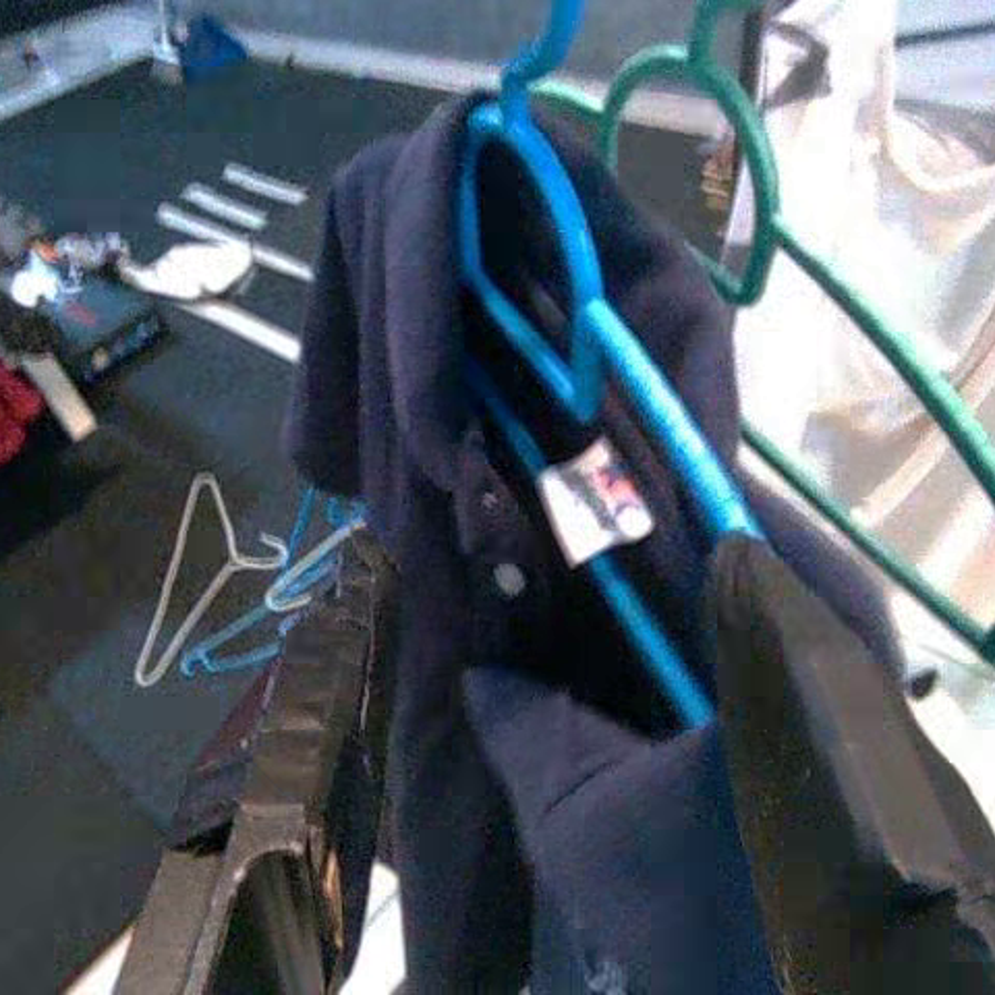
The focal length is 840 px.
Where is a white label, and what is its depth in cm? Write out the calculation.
Pixel: (598, 508)
Edges: (552, 523), (632, 483)
Size in pixels = sqrt((632 - 552)^2 + (523 - 483)^2) = 89 px
Actual size: about 2.5 cm
Depth = focal length * actual size / size in pixels = 840 * 2.5 / 89 = 23.6 cm
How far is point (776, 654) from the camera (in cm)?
8.0
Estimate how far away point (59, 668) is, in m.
1.06
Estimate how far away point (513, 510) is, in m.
0.24
